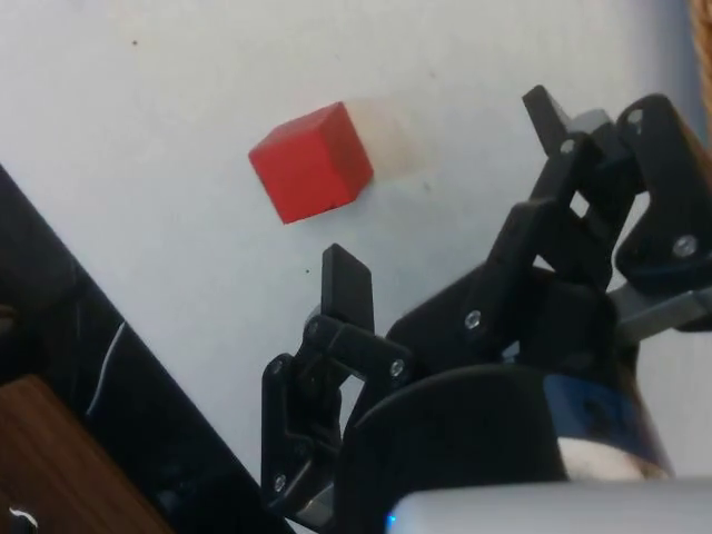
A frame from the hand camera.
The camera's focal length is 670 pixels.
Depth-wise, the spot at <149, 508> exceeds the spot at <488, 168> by 0.374 m.
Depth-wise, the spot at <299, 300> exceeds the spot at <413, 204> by 0.067 m.
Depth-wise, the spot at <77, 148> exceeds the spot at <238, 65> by 0.067 m.
